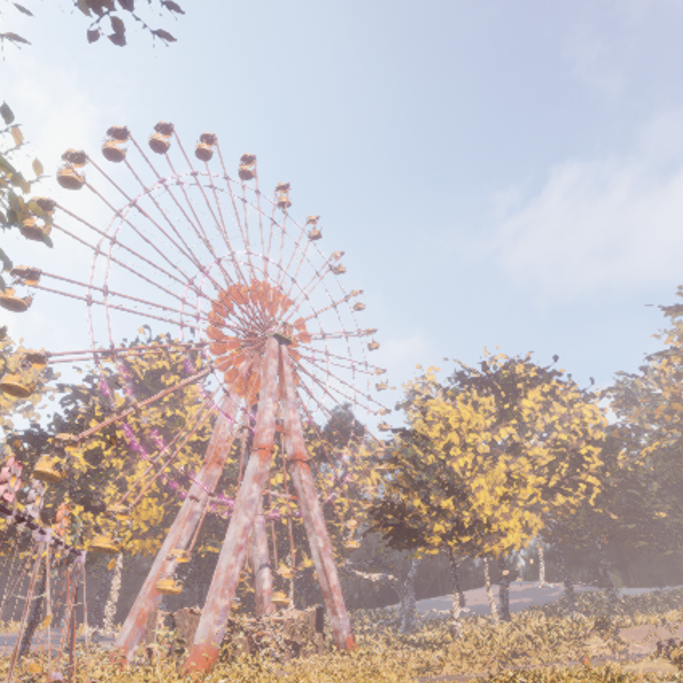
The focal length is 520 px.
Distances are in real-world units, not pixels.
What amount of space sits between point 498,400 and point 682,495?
102 feet

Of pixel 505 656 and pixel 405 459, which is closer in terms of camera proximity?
pixel 505 656

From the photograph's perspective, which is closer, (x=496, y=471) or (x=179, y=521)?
(x=179, y=521)

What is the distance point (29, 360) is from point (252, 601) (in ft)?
131

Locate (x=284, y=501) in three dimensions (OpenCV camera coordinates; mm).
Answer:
(-6899, 20548, 65719)

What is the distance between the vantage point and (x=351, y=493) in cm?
7893

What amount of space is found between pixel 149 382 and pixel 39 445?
2908 cm

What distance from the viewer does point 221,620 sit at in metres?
32.4

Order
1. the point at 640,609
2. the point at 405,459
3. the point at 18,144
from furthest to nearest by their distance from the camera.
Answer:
the point at 640,609 > the point at 405,459 > the point at 18,144

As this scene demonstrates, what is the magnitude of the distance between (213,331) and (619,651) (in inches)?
1685

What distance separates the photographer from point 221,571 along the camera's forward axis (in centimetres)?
3467

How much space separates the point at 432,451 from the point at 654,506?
142 feet

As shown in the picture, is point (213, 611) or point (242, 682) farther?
point (213, 611)

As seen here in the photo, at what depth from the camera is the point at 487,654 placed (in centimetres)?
3530

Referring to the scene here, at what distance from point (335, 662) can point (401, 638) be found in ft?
43.9

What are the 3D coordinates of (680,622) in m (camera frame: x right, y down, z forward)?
(28.86, 23.95, 40.79)

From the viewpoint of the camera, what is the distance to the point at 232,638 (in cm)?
3588

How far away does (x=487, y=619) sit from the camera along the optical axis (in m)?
74.3

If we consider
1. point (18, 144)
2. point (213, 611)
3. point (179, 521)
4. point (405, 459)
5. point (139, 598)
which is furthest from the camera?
point (405, 459)

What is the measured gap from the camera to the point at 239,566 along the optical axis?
1388 inches

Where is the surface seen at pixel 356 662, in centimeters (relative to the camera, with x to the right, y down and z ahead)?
(124, 2263, 3559)

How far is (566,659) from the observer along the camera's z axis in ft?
119

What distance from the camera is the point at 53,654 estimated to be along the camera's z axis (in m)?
45.1
